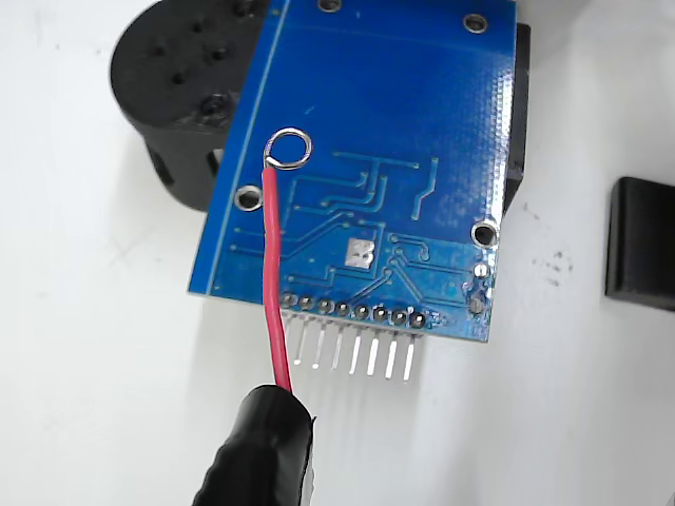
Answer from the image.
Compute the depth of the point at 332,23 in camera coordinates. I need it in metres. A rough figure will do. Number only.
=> 0.25
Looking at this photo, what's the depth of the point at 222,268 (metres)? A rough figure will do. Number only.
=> 0.22
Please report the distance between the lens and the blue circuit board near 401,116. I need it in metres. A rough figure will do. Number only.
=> 0.24
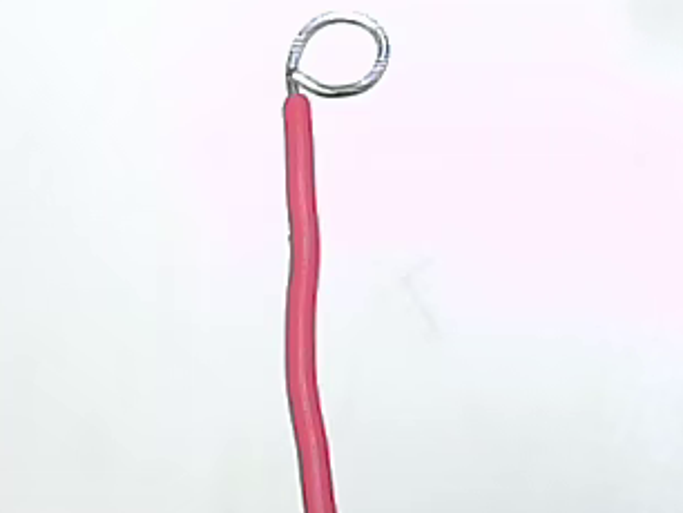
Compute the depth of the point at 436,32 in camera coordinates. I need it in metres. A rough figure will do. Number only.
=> 0.28
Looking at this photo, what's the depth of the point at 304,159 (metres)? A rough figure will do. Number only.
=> 0.27
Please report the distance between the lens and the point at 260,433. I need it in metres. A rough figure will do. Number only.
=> 0.25
